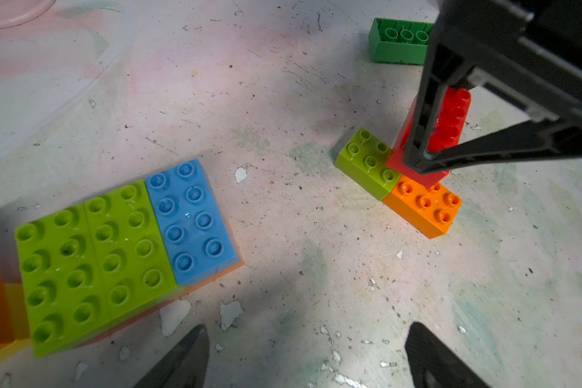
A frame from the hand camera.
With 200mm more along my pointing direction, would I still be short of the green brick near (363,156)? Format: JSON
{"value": false}
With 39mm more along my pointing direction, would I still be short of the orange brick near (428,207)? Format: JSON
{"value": true}
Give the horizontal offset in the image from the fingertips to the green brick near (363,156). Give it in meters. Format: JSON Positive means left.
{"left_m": -0.042}
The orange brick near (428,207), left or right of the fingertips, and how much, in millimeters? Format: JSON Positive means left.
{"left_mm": -87}
